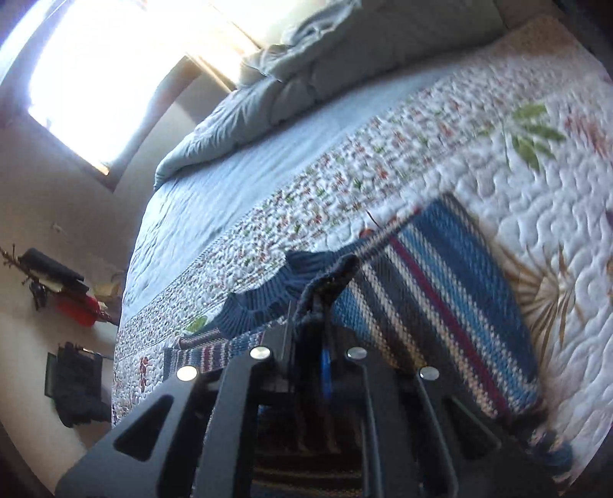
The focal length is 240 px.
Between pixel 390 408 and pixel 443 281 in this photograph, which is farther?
pixel 443 281

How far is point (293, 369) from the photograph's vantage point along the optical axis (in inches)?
2.83

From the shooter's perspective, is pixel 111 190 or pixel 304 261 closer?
pixel 304 261

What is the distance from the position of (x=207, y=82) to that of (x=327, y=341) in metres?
1.762

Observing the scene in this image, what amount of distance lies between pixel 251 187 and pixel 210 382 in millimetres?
461

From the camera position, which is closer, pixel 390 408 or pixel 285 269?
pixel 390 408

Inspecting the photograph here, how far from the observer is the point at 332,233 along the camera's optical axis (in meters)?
0.266

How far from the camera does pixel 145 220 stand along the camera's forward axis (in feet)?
3.395

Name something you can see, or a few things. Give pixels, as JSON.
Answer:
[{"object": "bright window", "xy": [107, 73]}]

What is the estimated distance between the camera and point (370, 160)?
0.275m

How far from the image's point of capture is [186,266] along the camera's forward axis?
20.76 inches

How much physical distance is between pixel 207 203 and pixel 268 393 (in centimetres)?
65.7

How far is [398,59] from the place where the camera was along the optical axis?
0.323 m

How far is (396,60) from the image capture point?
32.5cm

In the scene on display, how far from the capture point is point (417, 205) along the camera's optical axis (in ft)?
0.679

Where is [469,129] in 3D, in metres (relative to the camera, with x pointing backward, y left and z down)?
(-0.194, -0.183, -0.139)

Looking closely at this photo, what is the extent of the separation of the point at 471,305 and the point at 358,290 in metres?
0.096

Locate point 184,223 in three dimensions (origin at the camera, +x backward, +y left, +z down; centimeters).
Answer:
(-67.9, 39.7, -9.3)
